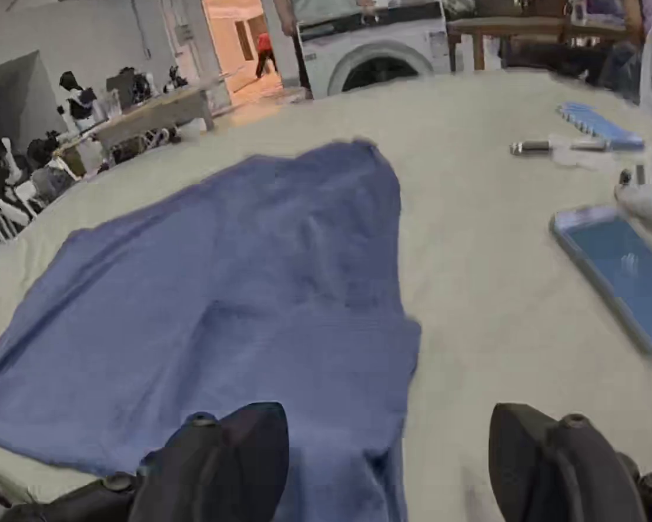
please estimate depth for the surface at [146, 173]
I need it in cm. Number only. 86.1
Could you estimate how far the surface at [149, 435] is from the camera (cm)? Number only. 19.0
What is the Euclidean distance between the surface at [371, 236] and the surface at [385, 49] (cm)? Number only. 118.4
